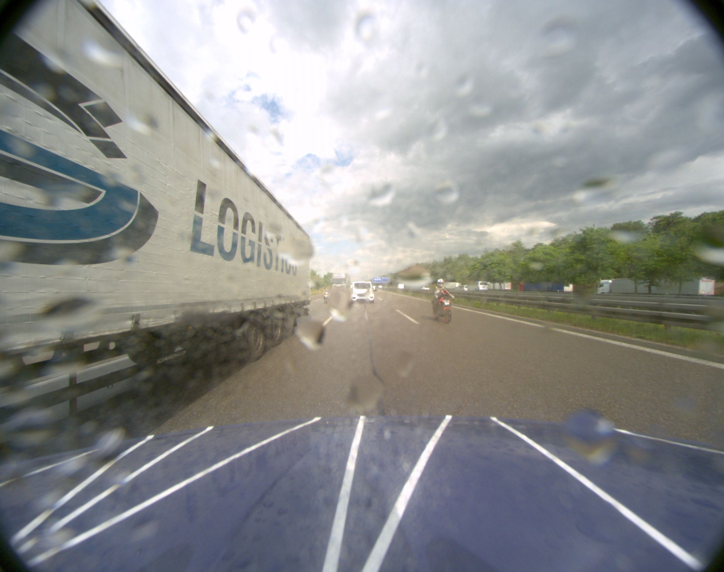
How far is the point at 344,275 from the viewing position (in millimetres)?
43151

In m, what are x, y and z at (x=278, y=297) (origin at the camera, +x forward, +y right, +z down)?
(6.62, -2.21, 0.23)

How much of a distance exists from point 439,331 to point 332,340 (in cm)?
365

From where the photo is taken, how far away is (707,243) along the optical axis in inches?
1082

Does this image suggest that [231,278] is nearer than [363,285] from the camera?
Yes

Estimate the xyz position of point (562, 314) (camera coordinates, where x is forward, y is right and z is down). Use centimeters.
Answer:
(936, 733, 95)

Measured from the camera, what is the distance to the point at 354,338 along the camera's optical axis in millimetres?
8129

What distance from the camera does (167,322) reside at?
9.41 feet

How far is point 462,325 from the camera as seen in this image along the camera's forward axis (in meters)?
9.87

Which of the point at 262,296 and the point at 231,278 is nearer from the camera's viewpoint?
the point at 231,278

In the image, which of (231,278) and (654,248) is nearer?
(231,278)

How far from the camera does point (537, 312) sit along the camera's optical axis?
11.1 meters

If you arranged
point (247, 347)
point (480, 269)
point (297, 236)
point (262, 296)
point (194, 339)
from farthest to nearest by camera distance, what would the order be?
point (480, 269) > point (297, 236) > point (262, 296) > point (247, 347) > point (194, 339)

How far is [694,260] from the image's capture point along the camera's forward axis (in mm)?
28913

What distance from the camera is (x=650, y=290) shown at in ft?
155

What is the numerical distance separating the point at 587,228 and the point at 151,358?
57.3 meters

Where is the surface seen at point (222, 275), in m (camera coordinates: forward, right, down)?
(4.03, -2.24, -0.21)

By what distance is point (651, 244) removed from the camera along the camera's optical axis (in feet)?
110

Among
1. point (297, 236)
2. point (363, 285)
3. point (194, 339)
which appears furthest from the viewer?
point (363, 285)

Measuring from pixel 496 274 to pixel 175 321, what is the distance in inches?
2856

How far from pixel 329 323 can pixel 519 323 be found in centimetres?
779

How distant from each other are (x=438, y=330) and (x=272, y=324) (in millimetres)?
5650

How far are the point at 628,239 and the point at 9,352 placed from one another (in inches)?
1959
